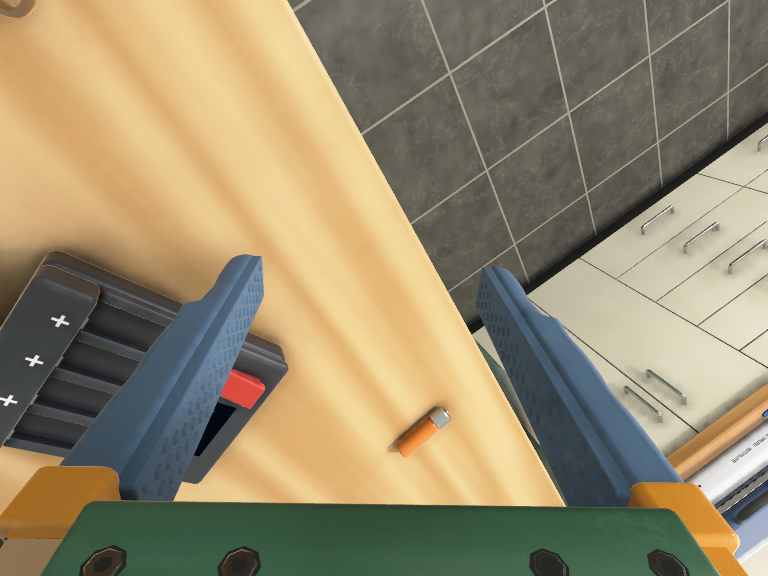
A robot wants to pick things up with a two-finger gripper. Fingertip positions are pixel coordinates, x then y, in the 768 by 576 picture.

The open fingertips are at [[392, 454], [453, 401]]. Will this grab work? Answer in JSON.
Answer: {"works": true}

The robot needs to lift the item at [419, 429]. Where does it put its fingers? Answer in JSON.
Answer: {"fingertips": [[403, 417], [439, 433]]}

